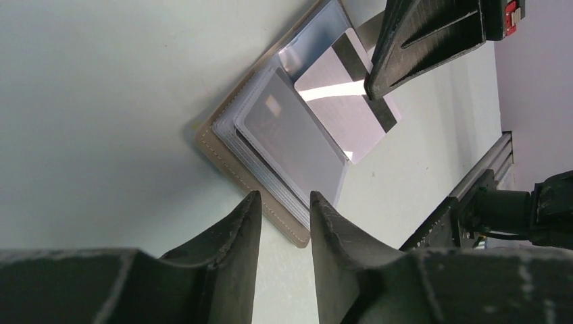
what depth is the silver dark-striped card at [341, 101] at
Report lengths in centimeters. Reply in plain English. 20.1 cm, roughly.
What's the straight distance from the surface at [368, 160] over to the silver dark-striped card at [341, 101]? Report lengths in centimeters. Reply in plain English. 7.6 cm or so.
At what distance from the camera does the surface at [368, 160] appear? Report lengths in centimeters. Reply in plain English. That's 25.6 cm.
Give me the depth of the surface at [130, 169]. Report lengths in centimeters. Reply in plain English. It's about 12.7 cm away.
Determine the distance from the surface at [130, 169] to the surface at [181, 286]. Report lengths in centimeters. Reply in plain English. ~9.8 cm
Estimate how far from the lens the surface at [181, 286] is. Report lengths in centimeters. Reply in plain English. Close to 4.7 cm.
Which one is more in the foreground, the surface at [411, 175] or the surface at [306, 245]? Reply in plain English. Closer: the surface at [306, 245]
